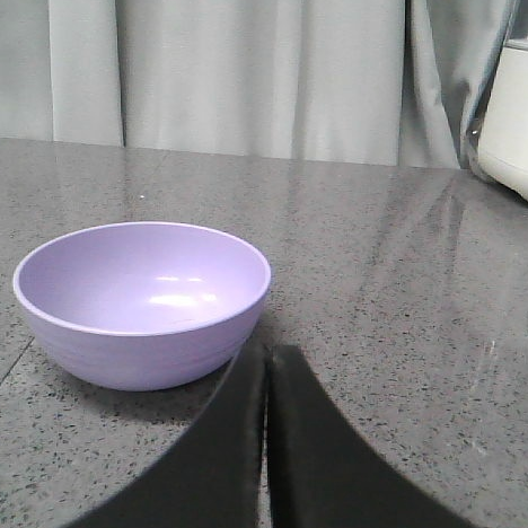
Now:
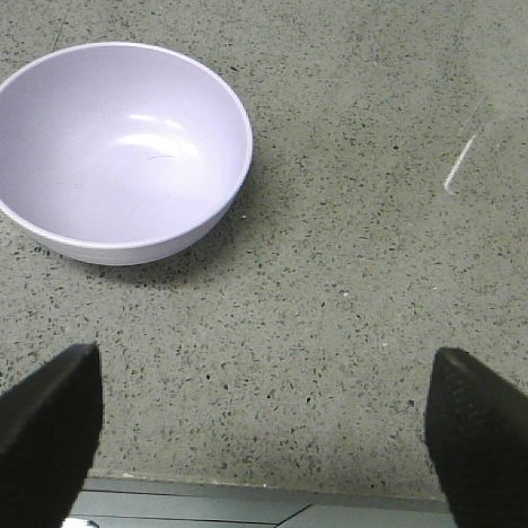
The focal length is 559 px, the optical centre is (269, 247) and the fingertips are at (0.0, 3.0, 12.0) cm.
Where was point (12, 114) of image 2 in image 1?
[53, 266]
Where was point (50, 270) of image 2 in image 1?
[62, 411]
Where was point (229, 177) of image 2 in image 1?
[249, 293]
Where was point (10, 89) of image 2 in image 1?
[54, 247]
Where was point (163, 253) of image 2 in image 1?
[187, 363]
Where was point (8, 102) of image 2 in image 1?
[50, 256]
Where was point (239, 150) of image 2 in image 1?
[257, 278]
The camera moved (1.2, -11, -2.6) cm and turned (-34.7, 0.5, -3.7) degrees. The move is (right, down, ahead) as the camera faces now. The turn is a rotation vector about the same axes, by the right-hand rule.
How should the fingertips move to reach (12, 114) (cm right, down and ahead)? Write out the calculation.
Same point in image 1: (53, 266)
Lens distortion: small
Without the rotation = (53, 266) rotated by (34.7, -0.5, 3.7) degrees = (15, -132)
Parallax in y = -132 - 114 = -246 px
Pixels from centre = -132 - 247 = -379 px
Depth = (focal length * move down - pixels from centre * move ahead) / parallax = (559 * (-11) - (-379) * (-2.6)) / (-246) = (-6149 - 985.4) / (-246) = -7134.4 / (-246) = 29.0 cm
Right of the camera = (x - centre x) * depth / focal length = (12 - 269) * 29.0 / 559 = -13.3 cm
Down from the camera = (y - centre y) * depth / focal length = (114 - 247) * 29.0 / 559 = -6.9 cm
Offset = (right, down, depth) - fingertips = (-13.3, -6.9, 29.0) - (0.0, 3.0, 12.0) = (-13.3, -9.9, 17.0) cm
Between the fingers? no
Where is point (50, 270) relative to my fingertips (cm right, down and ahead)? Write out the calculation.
Same point in image 1: (62, 411)
Lens distortion: small
Without the rotation = (62, 411) rotated by (34.7, -0.5, 3.7) degrees = (54, 47)
Parallax in y = 47 - 270 = -223 px
Pixels from centre = 47 - 247 = -200 px
Depth = (focal length * move down - pixels from centre * move ahead) / parallax = (559 * (-11) - (-200) * (-2.6)) / (-223) = (-6149 - 520) / (-223) = -6669 / (-223) = 29.9 cm
Right of the camera = (x - centre x) * depth / focal length = (50 - 269) * 29.9 / 559 = -11.7 cm
Down from the camera = (y - centre y) * depth / focal length = (270 - 247) * 29.9 / 559 = 1.2 cm
Offset = (right, down, depth) - fingertips = (-11.7, 1.2, 29.9) - (0.0, 3.0, 12.0) = (-11.7, -1.8, 17.9) cm
Between the fingers? no
